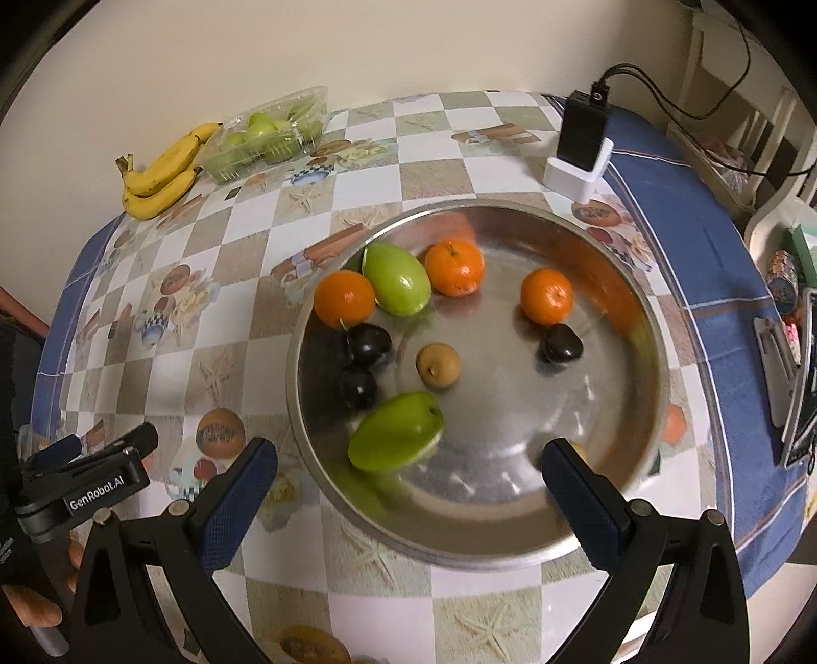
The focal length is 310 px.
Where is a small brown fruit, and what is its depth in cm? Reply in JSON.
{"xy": [437, 364], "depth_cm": 18.0}
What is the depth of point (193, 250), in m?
0.294
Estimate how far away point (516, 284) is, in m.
0.214
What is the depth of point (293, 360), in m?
0.182
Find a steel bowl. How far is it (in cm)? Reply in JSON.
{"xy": [644, 309], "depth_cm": 16.0}
